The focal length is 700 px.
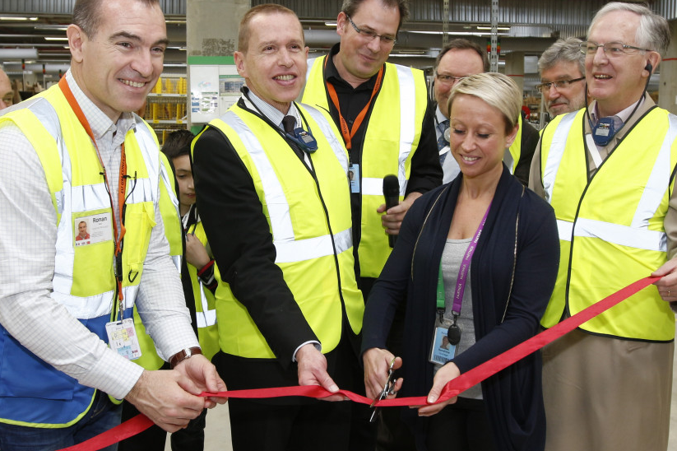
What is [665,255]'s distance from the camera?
2.10 m

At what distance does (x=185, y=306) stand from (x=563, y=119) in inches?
56.6

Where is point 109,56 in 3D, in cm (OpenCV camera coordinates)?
(-51, -38, 154)

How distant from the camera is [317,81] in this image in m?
2.52

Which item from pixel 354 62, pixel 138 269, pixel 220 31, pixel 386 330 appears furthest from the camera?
pixel 220 31

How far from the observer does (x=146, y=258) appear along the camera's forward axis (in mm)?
1804

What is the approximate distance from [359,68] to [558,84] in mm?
1406

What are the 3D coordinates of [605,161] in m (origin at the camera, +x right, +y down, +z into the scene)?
(0.82, -0.20, 2.15)

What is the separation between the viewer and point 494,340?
1.85m

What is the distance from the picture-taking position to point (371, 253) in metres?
2.37

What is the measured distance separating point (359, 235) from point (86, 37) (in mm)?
1127

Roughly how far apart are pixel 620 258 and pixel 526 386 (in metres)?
0.49

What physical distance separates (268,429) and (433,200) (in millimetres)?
803

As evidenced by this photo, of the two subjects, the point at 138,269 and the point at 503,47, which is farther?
the point at 503,47

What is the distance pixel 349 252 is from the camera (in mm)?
2118

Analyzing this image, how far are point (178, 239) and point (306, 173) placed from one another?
0.41m

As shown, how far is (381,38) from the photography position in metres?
2.37

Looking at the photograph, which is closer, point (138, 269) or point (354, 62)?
point (138, 269)

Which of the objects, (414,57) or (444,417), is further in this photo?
(414,57)

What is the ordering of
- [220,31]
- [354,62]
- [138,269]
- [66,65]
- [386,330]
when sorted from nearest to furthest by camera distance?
[138,269]
[386,330]
[354,62]
[220,31]
[66,65]

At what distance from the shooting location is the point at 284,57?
77.1 inches

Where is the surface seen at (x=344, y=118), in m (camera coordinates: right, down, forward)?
(0.02, -0.37, 2.43)

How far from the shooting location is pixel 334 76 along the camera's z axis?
97.0 inches
